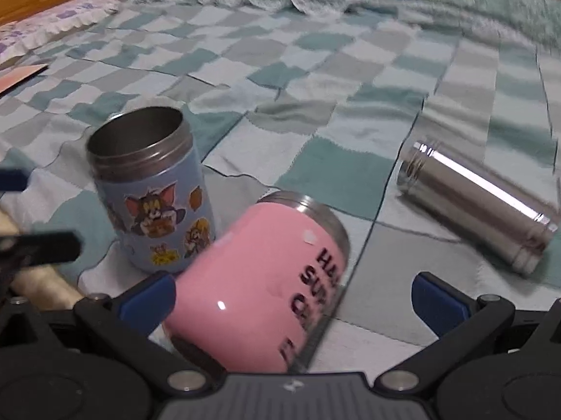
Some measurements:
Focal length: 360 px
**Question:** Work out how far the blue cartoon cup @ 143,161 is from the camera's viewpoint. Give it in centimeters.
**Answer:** Approximately 21.4 centimeters.

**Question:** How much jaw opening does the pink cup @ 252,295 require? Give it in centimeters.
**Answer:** Somewhere near 7.7 centimeters.

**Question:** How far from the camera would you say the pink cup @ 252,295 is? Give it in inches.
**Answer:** Approximately 7.1 inches.

